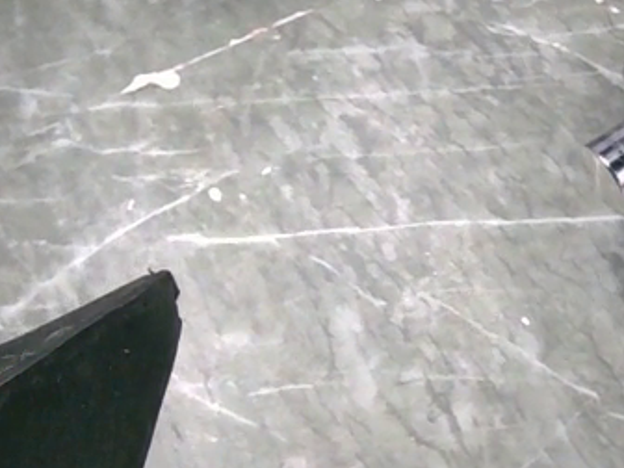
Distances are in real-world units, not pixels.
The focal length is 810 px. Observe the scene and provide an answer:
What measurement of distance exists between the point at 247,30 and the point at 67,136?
0.115 metres

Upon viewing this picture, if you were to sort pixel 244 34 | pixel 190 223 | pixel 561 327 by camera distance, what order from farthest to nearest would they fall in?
pixel 244 34, pixel 190 223, pixel 561 327

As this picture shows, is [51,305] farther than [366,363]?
Yes

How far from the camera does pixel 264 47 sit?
45.5 cm

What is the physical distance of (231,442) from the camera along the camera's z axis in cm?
38.3

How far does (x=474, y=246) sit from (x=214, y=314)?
0.131 meters

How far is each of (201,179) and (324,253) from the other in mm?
81

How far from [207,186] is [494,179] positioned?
15.0cm

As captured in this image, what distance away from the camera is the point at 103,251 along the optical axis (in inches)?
17.20

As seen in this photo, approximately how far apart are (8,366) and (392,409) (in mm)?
280

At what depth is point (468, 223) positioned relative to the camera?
1.270 feet

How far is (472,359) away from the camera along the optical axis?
36.5 centimetres

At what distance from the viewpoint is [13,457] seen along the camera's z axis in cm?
10.2

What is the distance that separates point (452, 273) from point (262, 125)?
13.3 centimetres

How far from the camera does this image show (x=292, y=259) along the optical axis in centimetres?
40.7

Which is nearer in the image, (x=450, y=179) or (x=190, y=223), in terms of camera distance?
(x=450, y=179)

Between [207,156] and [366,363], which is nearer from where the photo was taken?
[366,363]

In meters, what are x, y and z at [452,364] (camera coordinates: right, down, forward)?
(0.065, 0.060, 0.367)

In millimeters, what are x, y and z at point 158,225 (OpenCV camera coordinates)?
(-77, -5, 433)

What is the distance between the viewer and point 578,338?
354mm

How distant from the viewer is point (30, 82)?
0.489 meters

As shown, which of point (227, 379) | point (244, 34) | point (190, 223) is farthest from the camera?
point (244, 34)

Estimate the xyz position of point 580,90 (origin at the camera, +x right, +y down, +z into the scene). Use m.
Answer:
(0.137, -0.074, 0.395)
